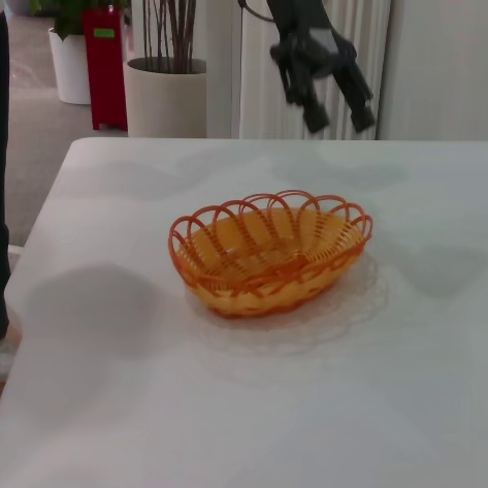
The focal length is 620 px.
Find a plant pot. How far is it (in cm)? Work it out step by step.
Pixel: (69, 52)
Endpoints: (67, 38), (73, 103)
Span in pixels = √((73 − 67)² + (103 − 38)²) = 65 px
Real span ≈ 36.1 cm
Distance = focal length × real span / span in pixels = 620 × 36.1 / 65 = 344.3 cm
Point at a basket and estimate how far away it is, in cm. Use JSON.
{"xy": [257, 255], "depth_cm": 52.6}
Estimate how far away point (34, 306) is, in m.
0.44
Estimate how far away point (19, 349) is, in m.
0.40
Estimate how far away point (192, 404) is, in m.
0.36
